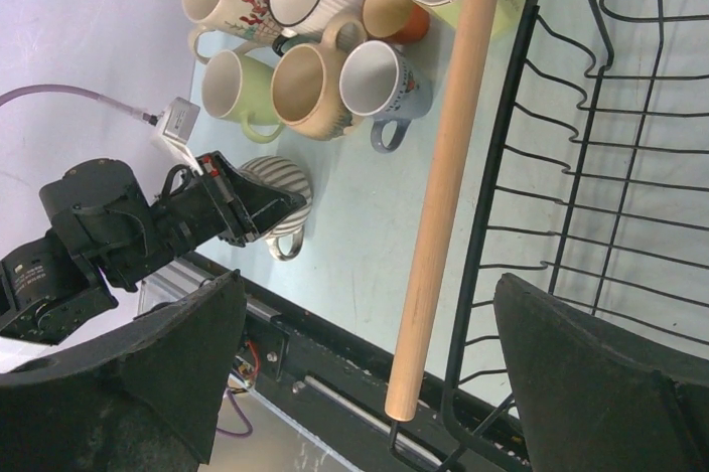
The mug at (x=386, y=89) width?
8.4 cm.
So how far away from us is the mug at (x=386, y=89) in this picture?
41.6 cm.
